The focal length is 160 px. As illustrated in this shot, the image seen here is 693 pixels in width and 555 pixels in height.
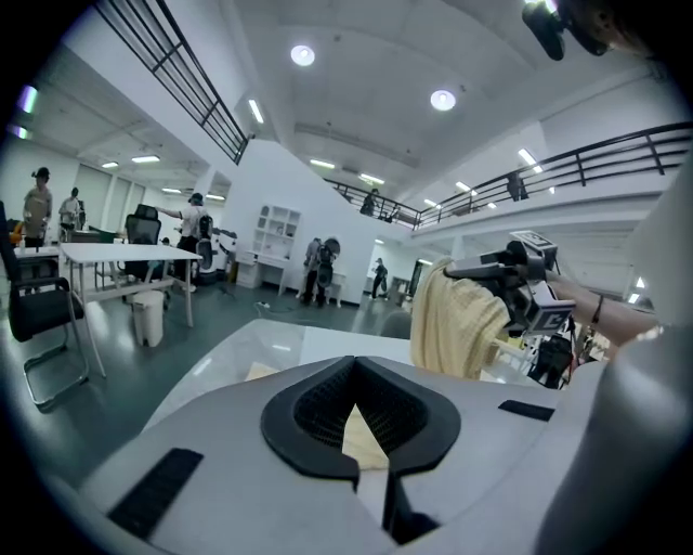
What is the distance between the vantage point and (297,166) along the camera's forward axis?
11.507ft

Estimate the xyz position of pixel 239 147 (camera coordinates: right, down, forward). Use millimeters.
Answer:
(-2946, -3372, 3136)

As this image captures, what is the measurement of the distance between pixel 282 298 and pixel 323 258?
1.17 meters

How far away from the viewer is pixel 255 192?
337.0 cm

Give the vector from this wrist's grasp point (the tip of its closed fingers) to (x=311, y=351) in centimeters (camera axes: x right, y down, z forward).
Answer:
(-13.0, 17.3, 34.8)

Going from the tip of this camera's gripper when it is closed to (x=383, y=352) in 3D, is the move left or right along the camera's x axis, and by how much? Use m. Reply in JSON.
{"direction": "right", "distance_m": 0.108}

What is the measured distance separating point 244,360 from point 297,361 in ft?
0.44

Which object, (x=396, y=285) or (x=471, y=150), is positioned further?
(x=396, y=285)

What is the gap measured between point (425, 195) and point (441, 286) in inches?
348.43

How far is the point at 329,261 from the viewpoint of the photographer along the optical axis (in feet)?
10.54

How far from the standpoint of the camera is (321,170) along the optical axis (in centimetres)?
737.3

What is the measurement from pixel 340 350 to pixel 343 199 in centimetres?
400.1

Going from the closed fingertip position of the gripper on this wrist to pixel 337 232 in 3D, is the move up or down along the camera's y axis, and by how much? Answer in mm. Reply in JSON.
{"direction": "up", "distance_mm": 1125}

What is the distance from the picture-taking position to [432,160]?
5.06 meters

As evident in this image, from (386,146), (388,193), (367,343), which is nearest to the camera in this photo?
(367,343)

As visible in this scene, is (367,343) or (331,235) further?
(331,235)

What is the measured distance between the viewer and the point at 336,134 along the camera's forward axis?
5.29 m

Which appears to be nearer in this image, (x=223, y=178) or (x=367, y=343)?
(x=367, y=343)

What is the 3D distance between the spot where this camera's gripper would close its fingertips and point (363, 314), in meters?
3.58

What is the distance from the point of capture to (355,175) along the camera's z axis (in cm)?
747.8

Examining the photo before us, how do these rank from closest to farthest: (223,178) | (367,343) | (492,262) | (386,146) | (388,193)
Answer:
1. (492,262)
2. (367,343)
3. (223,178)
4. (386,146)
5. (388,193)

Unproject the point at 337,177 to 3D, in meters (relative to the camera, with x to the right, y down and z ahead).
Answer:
(-0.759, -5.072, 7.623)

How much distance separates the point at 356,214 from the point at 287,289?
2.56 metres

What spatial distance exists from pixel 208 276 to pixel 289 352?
10.479 ft

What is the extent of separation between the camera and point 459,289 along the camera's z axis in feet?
0.63

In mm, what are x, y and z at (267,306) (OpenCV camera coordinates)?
(-1398, 499, 2527)

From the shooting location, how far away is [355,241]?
405.4 centimetres
